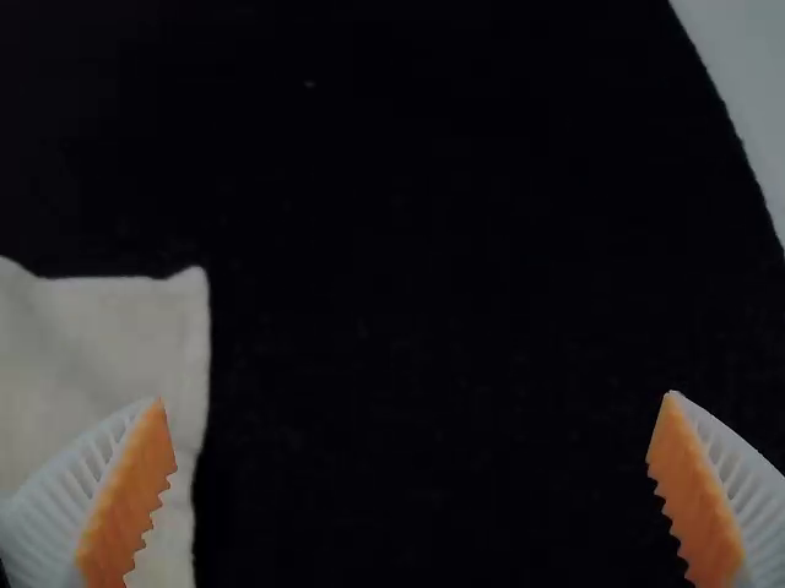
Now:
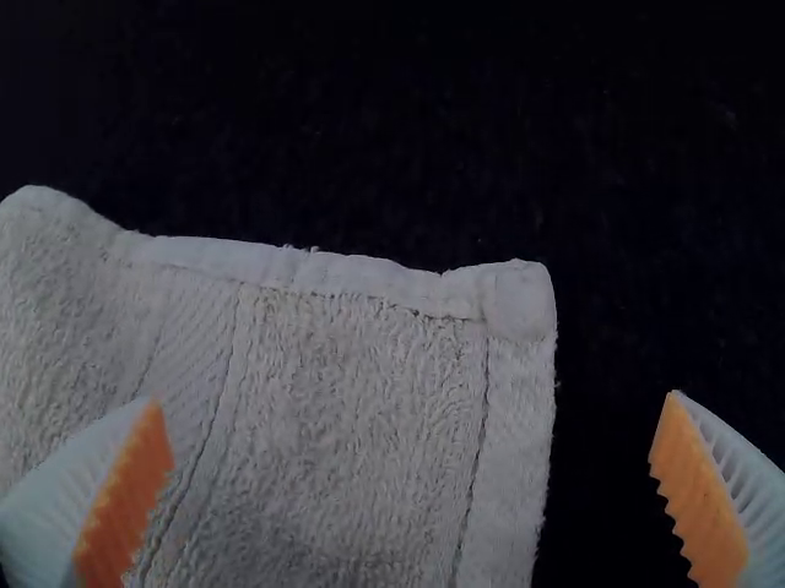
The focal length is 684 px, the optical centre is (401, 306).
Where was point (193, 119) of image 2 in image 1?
[59, 227]
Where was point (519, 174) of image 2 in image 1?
[191, 237]
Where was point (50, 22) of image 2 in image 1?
out of view
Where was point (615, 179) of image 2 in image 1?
[229, 233]
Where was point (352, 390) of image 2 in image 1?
[125, 319]
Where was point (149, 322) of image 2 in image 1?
[43, 306]
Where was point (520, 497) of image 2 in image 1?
[187, 346]
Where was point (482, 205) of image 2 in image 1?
[176, 250]
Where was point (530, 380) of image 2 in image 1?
[190, 305]
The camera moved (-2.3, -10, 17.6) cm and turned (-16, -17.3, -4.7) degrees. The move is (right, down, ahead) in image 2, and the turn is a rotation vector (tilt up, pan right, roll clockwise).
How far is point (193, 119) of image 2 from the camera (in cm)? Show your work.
Same point in image 1: (59, 227)
Lens distortion: too large to triangulate
Depth by eye ≈ 16.4 cm
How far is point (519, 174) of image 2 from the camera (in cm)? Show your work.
Same point in image 1: (191, 237)
Lens distortion: too large to triangulate
Depth by eye ≈ 13.3 cm
